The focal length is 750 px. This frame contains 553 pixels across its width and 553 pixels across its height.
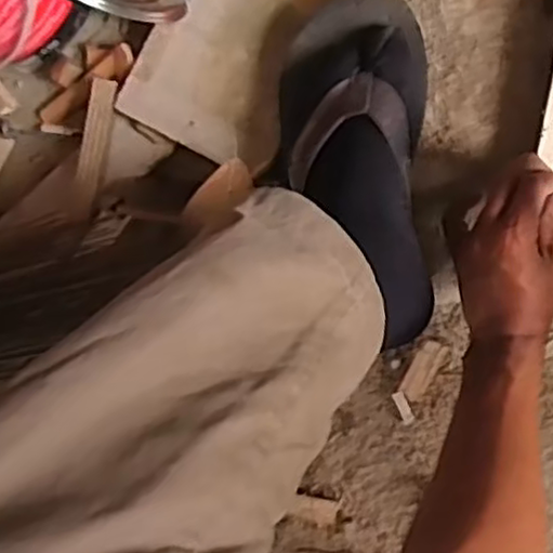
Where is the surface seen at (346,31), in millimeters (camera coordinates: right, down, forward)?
(52, -176, 533)

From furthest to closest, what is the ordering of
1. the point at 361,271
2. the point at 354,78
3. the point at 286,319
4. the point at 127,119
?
the point at 127,119 > the point at 354,78 > the point at 361,271 > the point at 286,319

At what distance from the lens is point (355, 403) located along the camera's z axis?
65.3 centimetres

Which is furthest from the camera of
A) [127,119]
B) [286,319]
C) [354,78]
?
[127,119]

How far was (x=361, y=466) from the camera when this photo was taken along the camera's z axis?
652 mm

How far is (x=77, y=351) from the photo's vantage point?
1.017 feet

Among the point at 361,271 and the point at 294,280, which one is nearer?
the point at 294,280

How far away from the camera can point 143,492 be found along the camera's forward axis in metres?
0.280

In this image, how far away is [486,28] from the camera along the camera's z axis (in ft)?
1.823

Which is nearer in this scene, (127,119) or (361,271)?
(361,271)

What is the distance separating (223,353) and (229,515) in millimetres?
77

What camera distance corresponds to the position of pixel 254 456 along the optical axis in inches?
12.91

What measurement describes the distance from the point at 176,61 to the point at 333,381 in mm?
318

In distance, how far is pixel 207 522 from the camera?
30.1 centimetres

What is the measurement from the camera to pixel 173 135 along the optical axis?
605 millimetres

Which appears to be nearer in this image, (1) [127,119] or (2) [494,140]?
(2) [494,140]

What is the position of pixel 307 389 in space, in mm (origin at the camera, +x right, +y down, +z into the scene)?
(17, 56, 377)

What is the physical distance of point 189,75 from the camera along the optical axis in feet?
1.961

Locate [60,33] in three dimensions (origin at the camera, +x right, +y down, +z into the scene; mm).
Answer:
(-176, -201, 638)

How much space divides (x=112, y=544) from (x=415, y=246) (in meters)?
0.316

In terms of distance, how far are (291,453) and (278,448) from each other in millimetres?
14

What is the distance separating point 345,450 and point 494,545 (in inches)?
11.84

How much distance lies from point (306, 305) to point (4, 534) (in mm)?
198
